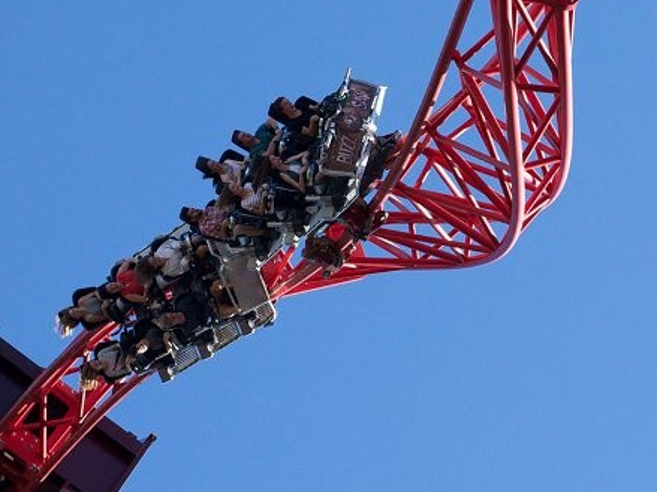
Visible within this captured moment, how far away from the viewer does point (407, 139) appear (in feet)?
73.2

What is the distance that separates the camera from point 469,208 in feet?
74.6

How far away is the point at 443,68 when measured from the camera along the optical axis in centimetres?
2113

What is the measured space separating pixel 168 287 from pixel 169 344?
61 centimetres

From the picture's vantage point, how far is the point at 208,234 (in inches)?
927

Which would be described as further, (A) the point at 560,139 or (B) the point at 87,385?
(B) the point at 87,385

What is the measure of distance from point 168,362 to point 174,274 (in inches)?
42.0

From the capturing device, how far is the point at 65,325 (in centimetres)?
2460

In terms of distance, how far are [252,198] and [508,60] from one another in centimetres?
401

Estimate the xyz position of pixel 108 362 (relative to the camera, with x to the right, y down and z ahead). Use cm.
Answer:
(-242, 129, 2480)

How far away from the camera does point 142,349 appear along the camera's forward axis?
24241 millimetres

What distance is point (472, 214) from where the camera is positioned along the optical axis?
75.1ft

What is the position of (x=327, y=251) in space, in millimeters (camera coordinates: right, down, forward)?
(-16, 63, 23797)

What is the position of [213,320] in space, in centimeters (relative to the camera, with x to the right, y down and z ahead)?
(-123, 80, 2395)

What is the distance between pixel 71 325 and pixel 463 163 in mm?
4935

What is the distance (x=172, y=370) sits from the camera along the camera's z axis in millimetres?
24445

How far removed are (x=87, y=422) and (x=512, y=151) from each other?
7.44m

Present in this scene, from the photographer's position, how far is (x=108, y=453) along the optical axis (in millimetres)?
27332

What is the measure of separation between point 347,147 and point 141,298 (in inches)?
128
